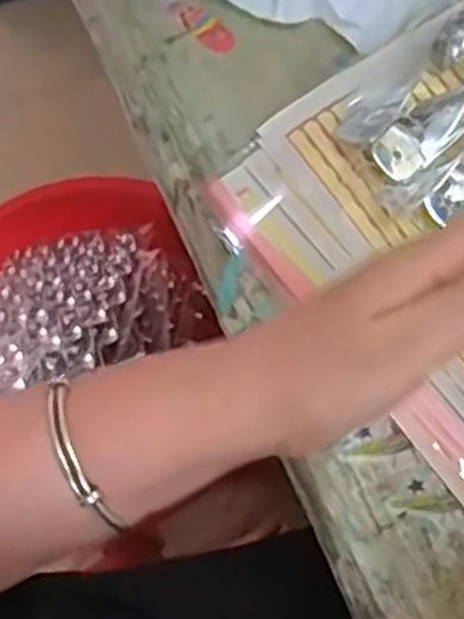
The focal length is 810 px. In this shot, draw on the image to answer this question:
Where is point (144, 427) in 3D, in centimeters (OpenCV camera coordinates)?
(-3.0, 4.1, 27.9)

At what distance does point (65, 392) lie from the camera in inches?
11.49

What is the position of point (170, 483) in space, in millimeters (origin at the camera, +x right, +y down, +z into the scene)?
(-22, 63, 287)

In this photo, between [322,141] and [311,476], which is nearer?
[311,476]

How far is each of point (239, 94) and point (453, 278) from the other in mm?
211

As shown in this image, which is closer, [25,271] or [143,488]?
[143,488]

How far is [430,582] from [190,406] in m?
0.15

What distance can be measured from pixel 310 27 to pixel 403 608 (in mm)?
308

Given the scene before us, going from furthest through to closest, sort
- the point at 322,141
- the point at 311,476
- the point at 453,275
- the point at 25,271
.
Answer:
the point at 25,271, the point at 322,141, the point at 311,476, the point at 453,275

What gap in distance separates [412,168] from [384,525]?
0.563 feet

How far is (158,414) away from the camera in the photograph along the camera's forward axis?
279 mm

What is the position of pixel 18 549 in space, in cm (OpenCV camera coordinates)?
(-7.9, 8.9, 29.3)

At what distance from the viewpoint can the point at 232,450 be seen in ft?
0.92

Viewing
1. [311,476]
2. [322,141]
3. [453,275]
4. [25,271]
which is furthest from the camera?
[25,271]

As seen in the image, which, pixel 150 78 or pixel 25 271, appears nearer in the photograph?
pixel 150 78

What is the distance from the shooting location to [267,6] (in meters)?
0.45

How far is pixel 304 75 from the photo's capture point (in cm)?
44.5

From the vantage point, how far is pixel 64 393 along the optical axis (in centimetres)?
29.1

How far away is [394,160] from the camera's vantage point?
0.40 metres

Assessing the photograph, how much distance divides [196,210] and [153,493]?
0.17m

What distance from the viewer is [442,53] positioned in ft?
1.36

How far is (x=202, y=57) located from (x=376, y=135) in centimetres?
11.1

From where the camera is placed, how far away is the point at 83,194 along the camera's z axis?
1009mm
